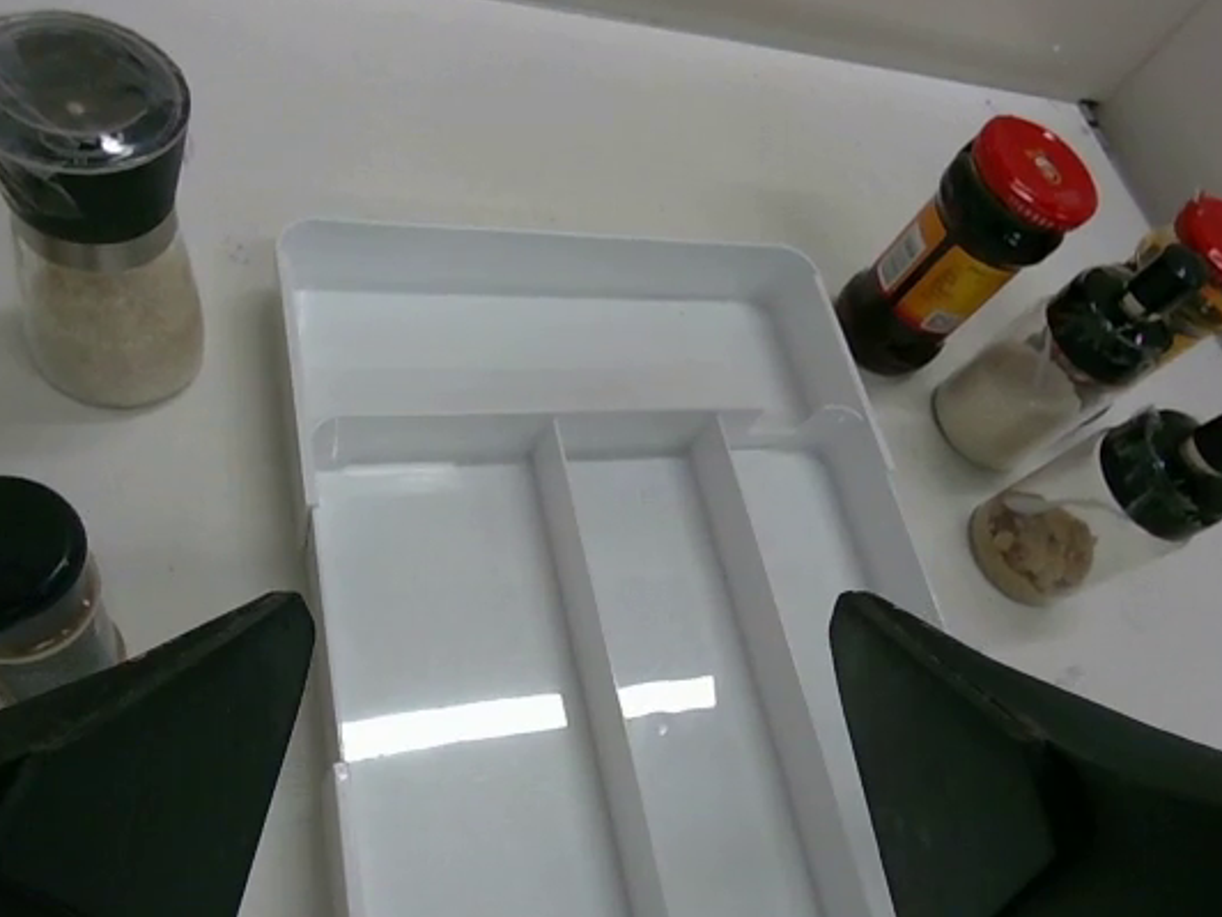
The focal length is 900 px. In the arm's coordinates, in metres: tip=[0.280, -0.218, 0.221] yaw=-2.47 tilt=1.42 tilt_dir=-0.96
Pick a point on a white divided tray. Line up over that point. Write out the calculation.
White divided tray: at (600, 495)
Spot straight below the gripper: (379, 833)
Gap right in the image ≈ 0.080 m
Gap up in the image ≈ 0.151 m
Image right, in the arm's axes = (cos(yaw), sin(yaw)) = (cos(-2.47), sin(-2.47)) = (-0.783, -0.622)
Image up, in the arm's axes = (-sin(yaw), cos(yaw)) = (0.622, -0.783)
Move = gap right × image right + gap up × image up = 0.080 × (-0.783, -0.622) + 0.151 × (0.622, -0.783) = (0.031, -0.168) m
Goal = tip + move = (0.280, -0.218) + (0.031, -0.168) = (0.311, -0.386) m
Distance to move = √(0.031² + (-0.168)²) = 0.171 m
Already lined up (within 0.02 m)? 0.171 ≥ 0.02, so no
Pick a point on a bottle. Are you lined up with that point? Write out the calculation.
Bottle: at (1142, 488)
Spot straight below the gripper: (379, 833)
Gap right in the image ≈ 0.300 m
Gap up in the image ≈ 0.146 m
Image right, in the arm's axes = (cos(yaw), sin(yaw)) = (cos(-2.47), sin(-2.47)) = (-0.783, -0.622)
Image up, in the arm's axes = (-sin(yaw), cos(yaw)) = (0.622, -0.783)
Move = gap right × image right + gap up × image up = 0.300 × (-0.783, -0.622) + 0.146 × (0.622, -0.783) = (-0.144, -0.301) m
Goal = tip + move = (0.280, -0.218) + (-0.144, -0.301) = (0.136, -0.519) m
Distance to move = √((-0.144)² + (-0.301)²) = 0.334 m
Lined up (within 0.02 m)? 0.334 ≥ 0.02, so no
